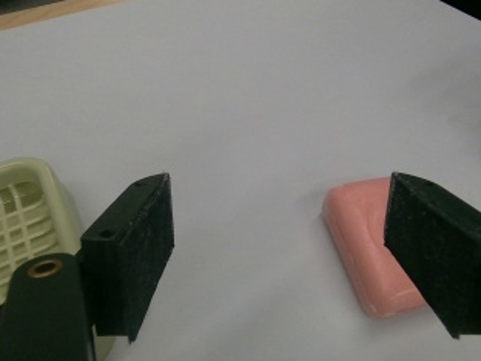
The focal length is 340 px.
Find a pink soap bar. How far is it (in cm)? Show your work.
Position in the image: (355, 204)
Endpoints: (352, 182), (390, 316)
Span in the image = sqrt((390 - 352)^2 + (316 - 182)^2) = 139 px
Real span ≈ 7.6 cm
Distance = focal length * real span / span in the image = 340 * 7.6 / 139 = 18.6 cm
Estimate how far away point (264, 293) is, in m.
0.19
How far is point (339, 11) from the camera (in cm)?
38.7
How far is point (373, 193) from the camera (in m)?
0.20
